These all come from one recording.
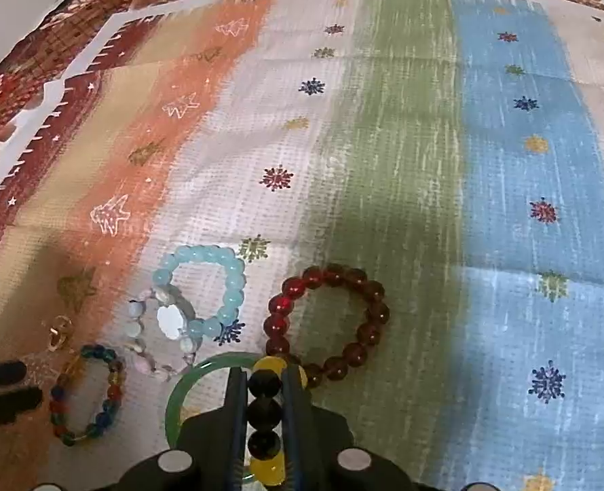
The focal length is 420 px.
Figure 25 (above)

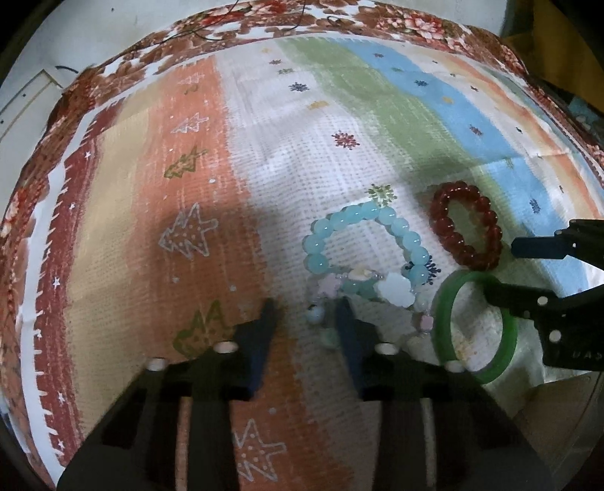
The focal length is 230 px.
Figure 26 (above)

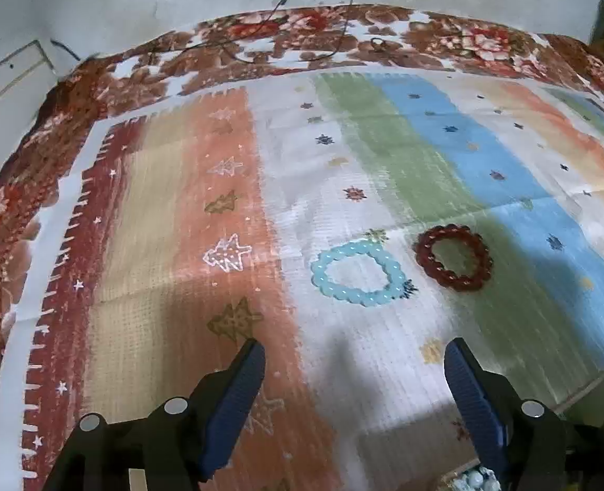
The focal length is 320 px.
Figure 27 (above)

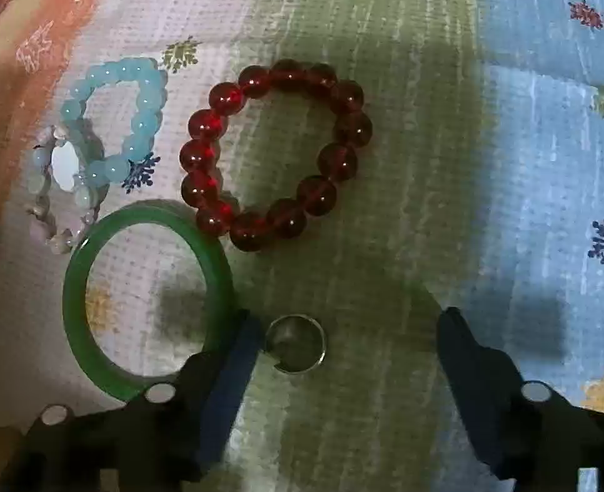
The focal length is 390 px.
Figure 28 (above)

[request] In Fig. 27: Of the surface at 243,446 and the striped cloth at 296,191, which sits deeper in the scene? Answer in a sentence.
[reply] That's the striped cloth at 296,191.
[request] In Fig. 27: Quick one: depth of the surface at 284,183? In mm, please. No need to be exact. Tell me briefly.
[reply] Depth: 337 millimetres.
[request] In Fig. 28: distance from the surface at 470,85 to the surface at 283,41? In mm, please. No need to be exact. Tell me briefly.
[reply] ~79 millimetres
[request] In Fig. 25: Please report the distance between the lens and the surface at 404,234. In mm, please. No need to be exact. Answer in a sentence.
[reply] The camera is 257 millimetres from the surface at 404,234.
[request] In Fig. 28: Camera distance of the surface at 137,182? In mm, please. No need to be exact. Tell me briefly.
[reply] Close to 145 millimetres.
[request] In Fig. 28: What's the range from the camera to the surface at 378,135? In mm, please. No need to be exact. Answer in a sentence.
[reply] The surface at 378,135 sits about 130 millimetres away.
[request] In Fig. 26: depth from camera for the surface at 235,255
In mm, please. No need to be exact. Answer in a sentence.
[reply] It's 130 millimetres away.
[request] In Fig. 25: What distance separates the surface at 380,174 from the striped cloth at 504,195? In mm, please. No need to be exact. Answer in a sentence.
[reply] The distance is about 89 millimetres.
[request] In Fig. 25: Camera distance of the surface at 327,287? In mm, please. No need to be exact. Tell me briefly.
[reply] Maybe 246 millimetres.
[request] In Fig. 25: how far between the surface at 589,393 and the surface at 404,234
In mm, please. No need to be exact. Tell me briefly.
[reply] ~150 millimetres
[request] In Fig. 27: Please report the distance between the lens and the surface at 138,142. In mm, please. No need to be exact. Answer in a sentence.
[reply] The depth is 439 millimetres.
